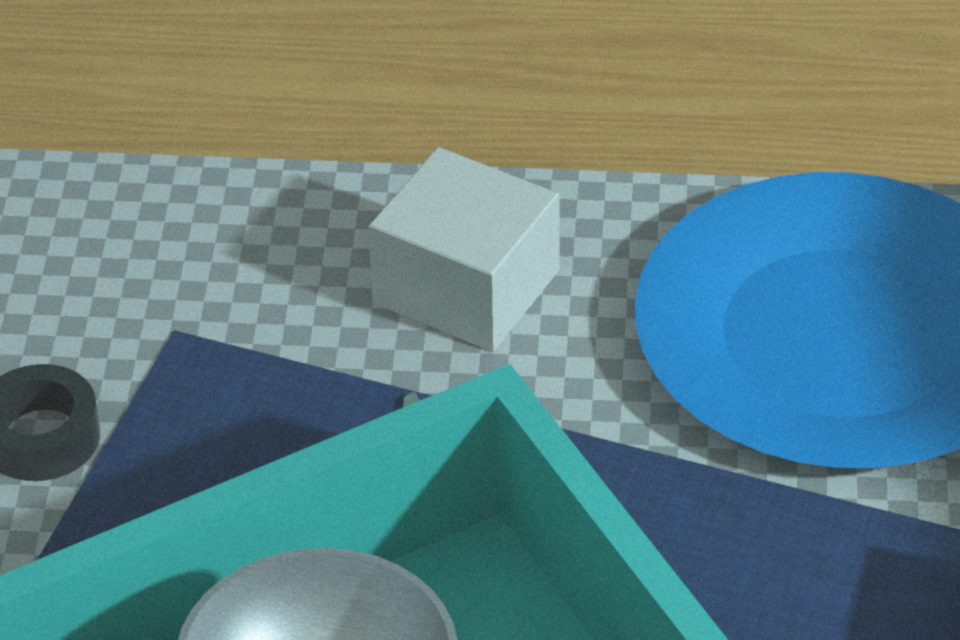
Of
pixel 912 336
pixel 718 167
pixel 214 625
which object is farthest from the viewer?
pixel 718 167

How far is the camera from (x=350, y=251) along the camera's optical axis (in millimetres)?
1378

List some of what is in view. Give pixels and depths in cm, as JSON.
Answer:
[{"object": "box", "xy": [465, 248], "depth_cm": 130.8}]

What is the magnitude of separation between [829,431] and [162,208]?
33.3 centimetres

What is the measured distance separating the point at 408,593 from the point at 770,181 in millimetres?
331

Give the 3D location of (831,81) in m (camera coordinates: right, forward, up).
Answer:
(0.278, 2.391, 0.189)

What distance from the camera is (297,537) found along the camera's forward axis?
3.944 feet

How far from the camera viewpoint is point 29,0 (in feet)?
8.126

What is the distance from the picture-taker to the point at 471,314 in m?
1.322

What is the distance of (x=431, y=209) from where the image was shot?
4.349 ft

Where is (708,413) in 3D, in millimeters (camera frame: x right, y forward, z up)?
(97, 1284, -40)

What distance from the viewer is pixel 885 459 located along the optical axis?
4.146ft

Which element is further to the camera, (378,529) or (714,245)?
(714,245)

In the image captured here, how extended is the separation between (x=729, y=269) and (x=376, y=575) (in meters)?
0.280

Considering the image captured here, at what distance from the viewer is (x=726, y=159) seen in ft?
7.642

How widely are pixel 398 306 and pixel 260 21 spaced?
1142 mm

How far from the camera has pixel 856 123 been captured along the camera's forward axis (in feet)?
7.730

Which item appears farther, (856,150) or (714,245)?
(856,150)
